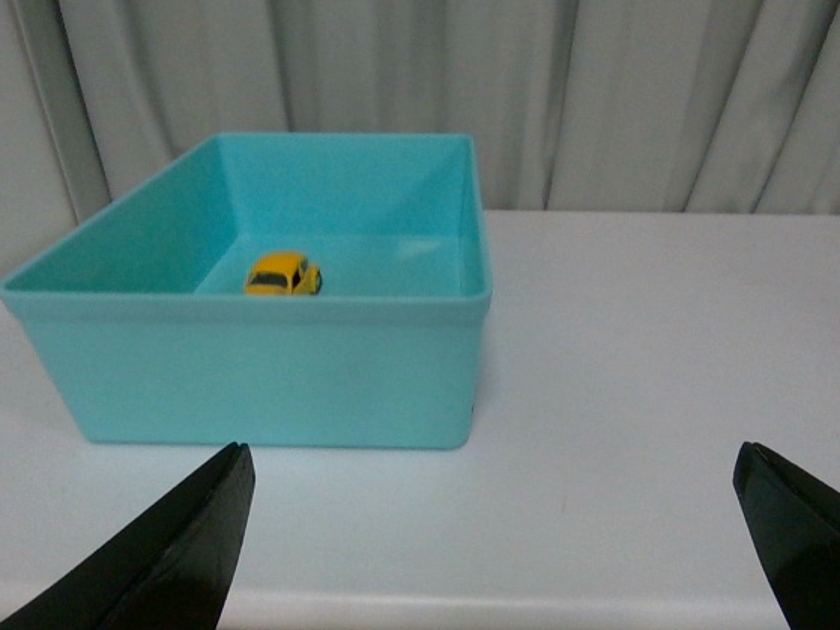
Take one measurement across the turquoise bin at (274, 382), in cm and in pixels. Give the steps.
Physical size ≈ 24.5 cm
Opposite edges: (3, 283), (490, 293)
Size in the image = √((490 − 3)² + (293 − 283)²) = 487 px
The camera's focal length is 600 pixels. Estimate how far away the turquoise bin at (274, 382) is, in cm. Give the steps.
Distance = focal length × physical size / size in the image = 600 × 24.5 / 487 = 30.2 cm
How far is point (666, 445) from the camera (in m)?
0.367
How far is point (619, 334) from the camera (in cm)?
48.4
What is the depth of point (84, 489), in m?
0.326
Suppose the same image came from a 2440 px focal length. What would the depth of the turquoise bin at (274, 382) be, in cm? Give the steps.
Distance = focal length × physical size / size in the image = 2440 × 24.5 / 487 = 122.8 cm
